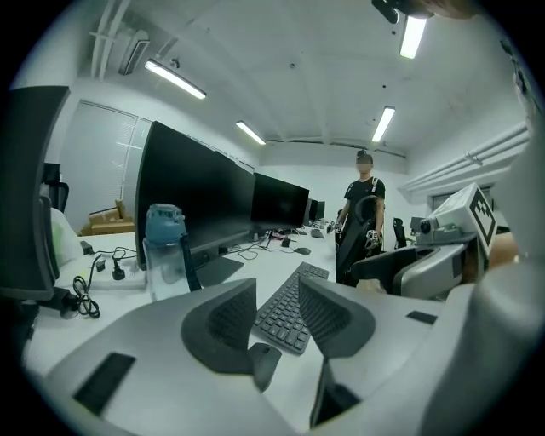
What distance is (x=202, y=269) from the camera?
42.6 cm

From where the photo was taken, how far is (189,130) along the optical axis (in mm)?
2172

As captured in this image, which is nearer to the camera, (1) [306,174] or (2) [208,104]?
(2) [208,104]

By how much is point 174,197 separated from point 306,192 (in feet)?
3.332

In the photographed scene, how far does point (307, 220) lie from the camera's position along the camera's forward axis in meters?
1.266

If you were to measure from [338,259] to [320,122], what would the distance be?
11.484ft

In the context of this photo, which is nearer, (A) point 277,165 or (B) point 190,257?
(B) point 190,257

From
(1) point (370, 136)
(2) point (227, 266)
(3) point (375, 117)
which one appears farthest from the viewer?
(1) point (370, 136)

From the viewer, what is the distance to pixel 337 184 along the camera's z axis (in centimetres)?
368.6

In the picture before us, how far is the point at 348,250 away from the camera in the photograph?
55.5 cm

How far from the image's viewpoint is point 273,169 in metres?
4.344

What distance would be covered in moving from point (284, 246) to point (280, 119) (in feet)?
12.399

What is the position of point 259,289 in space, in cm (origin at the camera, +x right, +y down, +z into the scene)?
(-5.3, 24.1, 38.7)

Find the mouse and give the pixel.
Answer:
(266,362)

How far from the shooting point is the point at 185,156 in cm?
26.6

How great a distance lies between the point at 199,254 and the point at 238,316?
16.85 inches

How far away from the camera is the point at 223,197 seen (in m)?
0.449

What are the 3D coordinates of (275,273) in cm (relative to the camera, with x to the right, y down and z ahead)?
(0.0, 23.8, 50.7)
